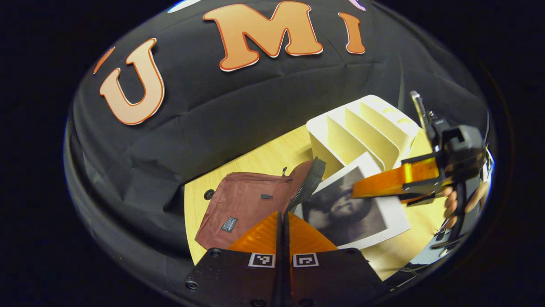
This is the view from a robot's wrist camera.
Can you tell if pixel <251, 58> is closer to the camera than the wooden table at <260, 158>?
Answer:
Yep.
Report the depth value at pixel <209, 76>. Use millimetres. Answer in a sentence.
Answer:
Along the camera's viewing axis, pixel <209, 76> is 337 millimetres out.
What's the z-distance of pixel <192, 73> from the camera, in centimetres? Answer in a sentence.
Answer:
Pixel <192, 73> is at a depth of 30.6 centimetres.
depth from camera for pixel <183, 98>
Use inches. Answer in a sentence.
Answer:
Pixel <183, 98> sits 13.7 inches from the camera.
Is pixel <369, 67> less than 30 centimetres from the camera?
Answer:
Nope.
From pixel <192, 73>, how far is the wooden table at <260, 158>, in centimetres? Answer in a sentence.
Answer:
Measured in 3D, the distance from pixel <192, 73> to the wooden table at <260, 158> is 45.2 centimetres.
